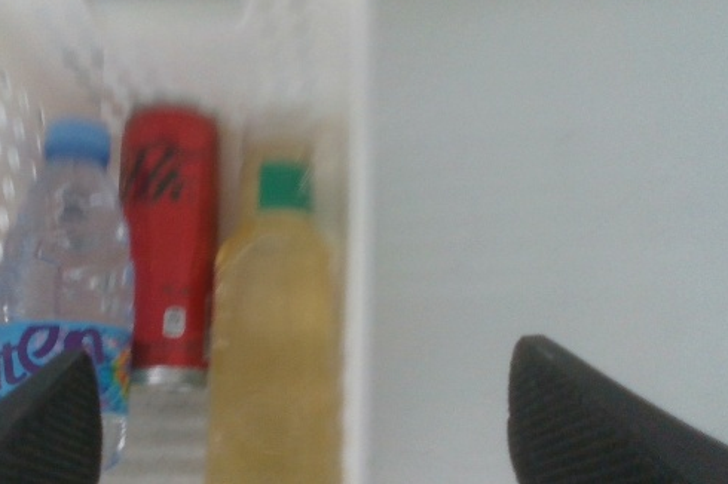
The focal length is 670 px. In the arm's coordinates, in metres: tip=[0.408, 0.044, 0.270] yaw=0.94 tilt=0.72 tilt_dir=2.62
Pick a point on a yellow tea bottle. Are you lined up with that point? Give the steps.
Yellow tea bottle: at (275, 322)
Going straight down, the gripper lands at: (342, 422)
Gap right in the picture ≈ -0.026 m
Gap up in the picture ≈ 0.043 m
Picture right, in the arm's axes = (cos(yaw), sin(yaw)) = (cos(0.94), sin(0.94)) = (0.590, 0.808)
Picture up, in the arm's axes = (-sin(yaw), cos(yaw)) = (-0.808, 0.590)
Move = gap right × picture right + gap up × picture up = -0.026 × (0.590, 0.808) + 0.043 × (-0.808, 0.590) = (-0.050, 0.004) m
Goal = tip + move = (0.408, 0.044) + (-0.050, 0.004) = (0.358, 0.048) m
Distance to move = √((-0.050)² + 0.004²) = 0.050 m
Lined up (within 0.02 m)? 0.050 ≥ 0.02, so no
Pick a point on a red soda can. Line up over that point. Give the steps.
Red soda can: at (171, 235)
Going straight down, the gripper lands at: (342, 422)
Gap right in the picture ≈ -0.080 m
Gap up in the picture ≈ 0.094 m
Picture right, in the arm's axes = (cos(yaw), sin(yaw)) = (cos(0.94), sin(0.94)) = (0.590, 0.808)
Picture up, in the arm's axes = (-sin(yaw), cos(yaw)) = (-0.808, 0.590)
Move = gap right × picture right + gap up × picture up = -0.080 × (0.590, 0.808) + 0.094 × (-0.808, 0.590) = (-0.123, -0.009) m
Goal = tip + move = (0.408, 0.044) + (-0.123, -0.009) = (0.285, 0.035) m
Distance to move = √((-0.123)² + (-0.009)²) = 0.123 m
Lined up before the move (within 0.02 m)? 0.123 ≥ 0.02, so no
